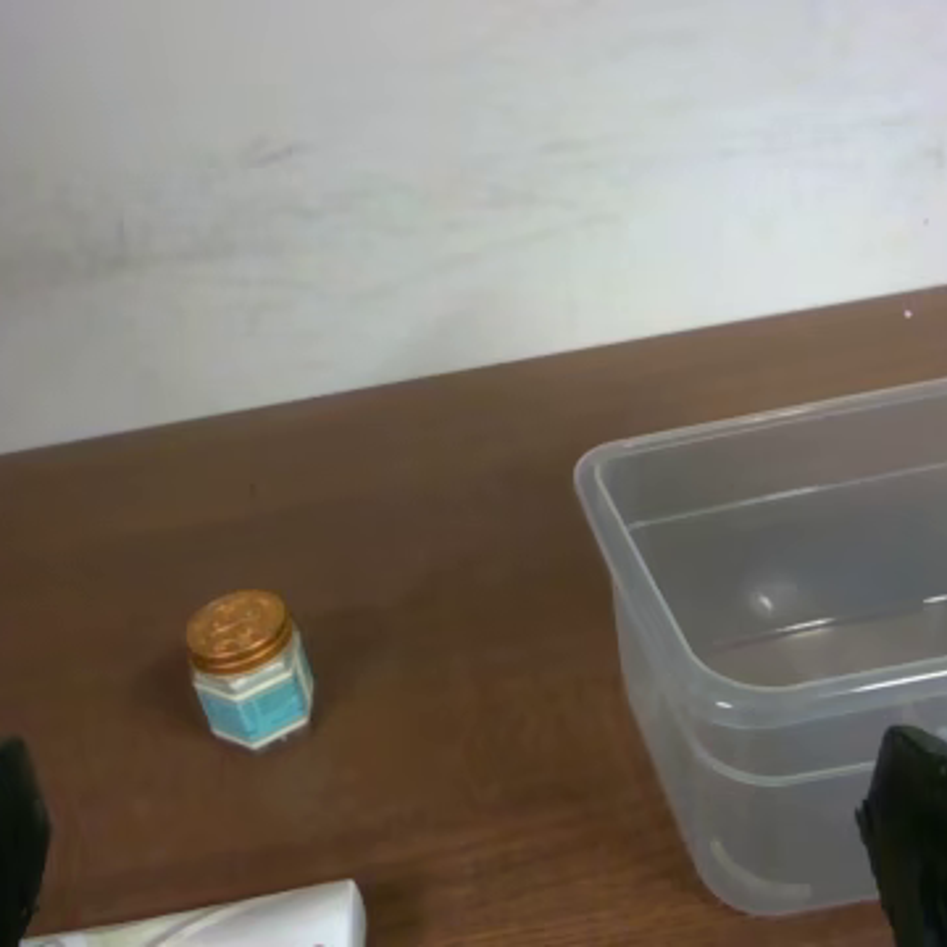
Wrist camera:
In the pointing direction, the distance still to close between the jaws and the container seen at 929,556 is 21.9 cm.
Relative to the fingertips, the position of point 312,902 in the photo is lower.
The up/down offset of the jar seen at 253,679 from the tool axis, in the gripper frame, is 13.4 cm down.
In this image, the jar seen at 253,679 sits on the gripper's left.
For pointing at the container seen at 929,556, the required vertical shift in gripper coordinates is down.
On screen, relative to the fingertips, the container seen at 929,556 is higher.
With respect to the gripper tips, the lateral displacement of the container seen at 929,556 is 18.6 cm to the right.
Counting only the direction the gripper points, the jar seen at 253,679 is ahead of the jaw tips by 17.9 cm.
